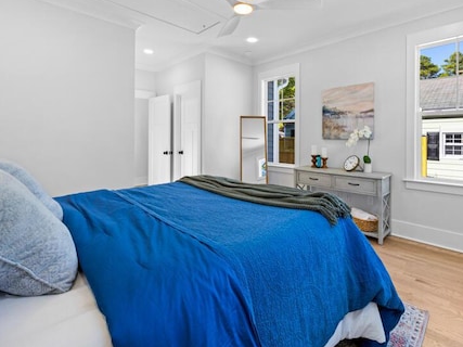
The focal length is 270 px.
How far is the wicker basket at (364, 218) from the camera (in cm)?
315.2
